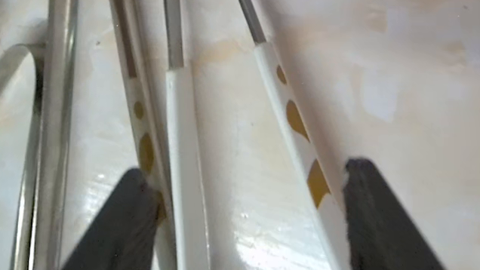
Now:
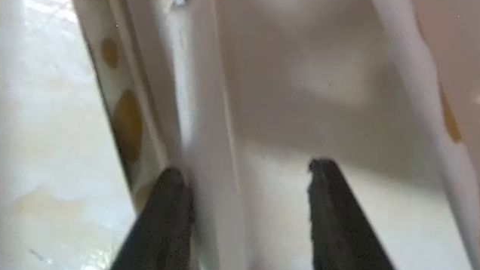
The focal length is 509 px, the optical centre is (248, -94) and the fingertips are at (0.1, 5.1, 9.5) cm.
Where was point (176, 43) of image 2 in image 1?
[168, 97]
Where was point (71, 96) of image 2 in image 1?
[114, 141]
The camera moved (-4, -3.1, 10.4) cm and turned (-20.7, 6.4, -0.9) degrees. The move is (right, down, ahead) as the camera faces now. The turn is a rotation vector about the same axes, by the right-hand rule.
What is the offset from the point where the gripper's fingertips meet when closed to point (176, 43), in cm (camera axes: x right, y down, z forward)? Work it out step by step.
Match in image 1: (168, 97)
Lens distortion: small, but non-square pixels can throw off triangulation
Depth by eye ~ 9.3 cm
Right of the camera ~ -1.3 cm
Down from the camera ~ 2.3 cm
Offset = (right, down, depth) - fingertips = (-1.3, 2.3, 9.3) - (0.1, 5.1, 9.5) = (-1.4, -2.8, -0.2) cm
Is that point where the fingertips would close? no
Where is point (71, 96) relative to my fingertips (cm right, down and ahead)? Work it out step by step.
Match in image 1: (114, 141)
Lens distortion: small, but non-square pixels can throw off triangulation
Depth by eye ~ 12.1 cm
Right of the camera ~ -4.2 cm
Down from the camera ~ 4.2 cm
Offset = (right, down, depth) - fingertips = (-4.2, 4.2, 12.1) - (0.1, 5.1, 9.5) = (-4.3, -0.9, 2.6) cm
Is that point where the fingertips would close? no
